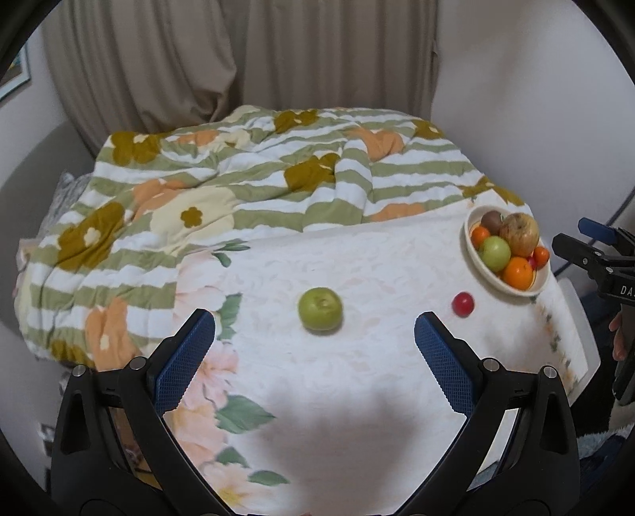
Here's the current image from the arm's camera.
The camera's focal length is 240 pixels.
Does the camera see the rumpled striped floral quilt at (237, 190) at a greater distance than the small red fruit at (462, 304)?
yes

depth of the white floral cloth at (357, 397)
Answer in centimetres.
From the viewpoint of this photo, the white floral cloth at (357, 397) is 23.3 centimetres away.

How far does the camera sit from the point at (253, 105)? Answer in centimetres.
The distance between the lens and the point at (253, 105) is 115.7 centimetres.

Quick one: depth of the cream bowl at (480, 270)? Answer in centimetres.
Seen from the camera, the cream bowl at (480, 270) lies at a depth of 31.1 centimetres.

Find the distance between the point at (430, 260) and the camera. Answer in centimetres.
The point at (430, 260) is at a depth of 34.9 centimetres.

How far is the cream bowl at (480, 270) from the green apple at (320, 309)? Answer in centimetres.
As the crow flies, the cream bowl at (480, 270) to the green apple at (320, 309) is 25.3 centimetres.

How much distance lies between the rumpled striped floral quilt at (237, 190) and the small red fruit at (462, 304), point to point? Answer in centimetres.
The estimated distance from the small red fruit at (462, 304) to the rumpled striped floral quilt at (237, 190) is 64.5 centimetres.

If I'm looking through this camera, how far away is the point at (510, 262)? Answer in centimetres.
The image puts the point at (510, 262) at a depth of 28.8 centimetres.

